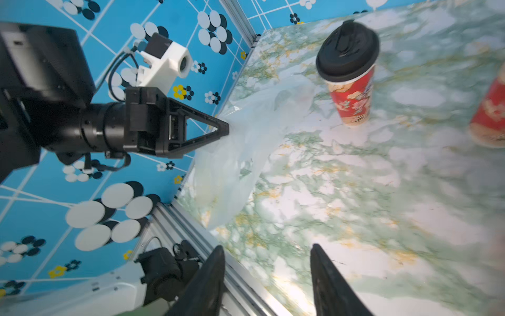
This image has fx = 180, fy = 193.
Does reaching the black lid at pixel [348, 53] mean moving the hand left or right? Right
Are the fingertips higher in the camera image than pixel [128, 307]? Yes
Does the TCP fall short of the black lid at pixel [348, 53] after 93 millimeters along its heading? Yes
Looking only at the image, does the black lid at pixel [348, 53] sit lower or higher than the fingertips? Higher
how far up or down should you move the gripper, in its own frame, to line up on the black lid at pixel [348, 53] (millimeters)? 96 millimeters up
